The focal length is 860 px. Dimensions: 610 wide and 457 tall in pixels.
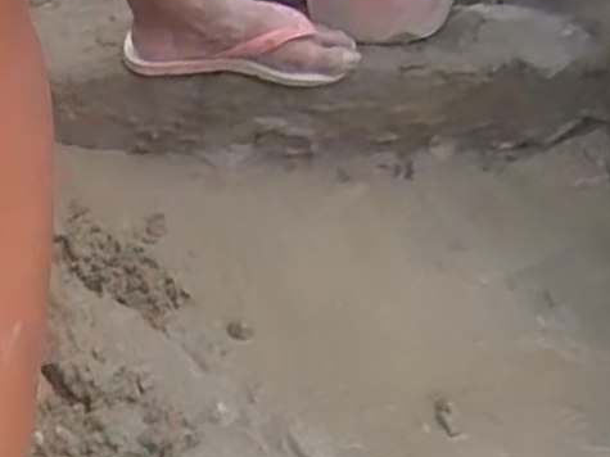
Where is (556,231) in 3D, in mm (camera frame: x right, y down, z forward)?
(244, 7, 940)

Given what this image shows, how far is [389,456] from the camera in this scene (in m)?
0.693

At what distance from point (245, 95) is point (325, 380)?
0.349m

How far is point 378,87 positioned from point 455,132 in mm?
116

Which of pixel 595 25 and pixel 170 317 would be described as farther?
pixel 595 25

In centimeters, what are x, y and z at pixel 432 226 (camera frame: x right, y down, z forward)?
(12.6, 0.1, 94.9)

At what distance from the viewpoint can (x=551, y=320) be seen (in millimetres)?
841

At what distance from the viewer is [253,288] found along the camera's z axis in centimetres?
82.1

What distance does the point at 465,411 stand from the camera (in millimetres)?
735

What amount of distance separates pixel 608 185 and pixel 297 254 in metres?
0.337

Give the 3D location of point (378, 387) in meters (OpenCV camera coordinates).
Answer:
(0.059, 0.137, 0.753)

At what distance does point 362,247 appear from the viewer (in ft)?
3.049

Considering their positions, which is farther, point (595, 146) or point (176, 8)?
point (595, 146)

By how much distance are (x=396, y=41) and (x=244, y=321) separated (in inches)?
16.24

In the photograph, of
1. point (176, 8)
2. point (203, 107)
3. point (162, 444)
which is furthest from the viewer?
point (203, 107)

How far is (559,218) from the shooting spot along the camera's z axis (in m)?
0.961

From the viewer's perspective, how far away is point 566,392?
2.555 feet

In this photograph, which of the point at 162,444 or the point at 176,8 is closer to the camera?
the point at 162,444

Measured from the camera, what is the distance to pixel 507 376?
0.789 metres

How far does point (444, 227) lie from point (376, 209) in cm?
7.4

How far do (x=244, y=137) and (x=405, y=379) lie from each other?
0.349m

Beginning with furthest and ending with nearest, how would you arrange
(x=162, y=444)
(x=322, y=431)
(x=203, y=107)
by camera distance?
(x=203, y=107) → (x=322, y=431) → (x=162, y=444)

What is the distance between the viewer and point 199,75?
95.7 centimetres
